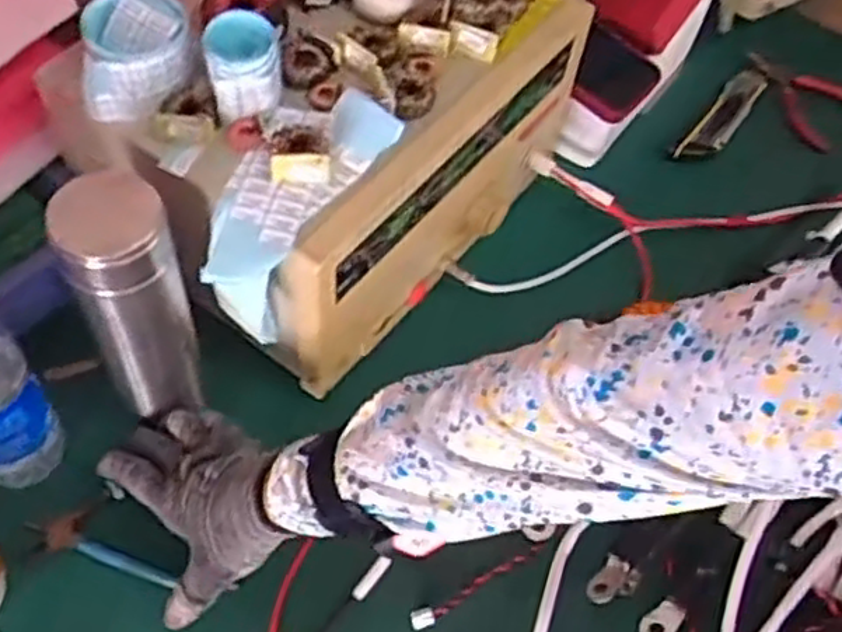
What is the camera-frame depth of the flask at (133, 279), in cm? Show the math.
Edges: (91, 172), (155, 415)
Physical size parallel to the image plane: about 15.5 cm
Size in pixels = sqrt((155 - 91)^2 + (415 - 172)^2) = 251 px
Focal length: about 890 px
Depth = focal length * physical size / size in pixels = 890 * 15.5 / 251 = 55.0 cm
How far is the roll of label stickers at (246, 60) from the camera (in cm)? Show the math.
Edges: (241, 9), (241, 120)
Physical size parallel to the image plane: about 6.9 cm
Size in pixels = 120 - 9 = 111 px
Depth = focal length * physical size / size in pixels = 890 * 6.9 / 111 = 55.3 cm
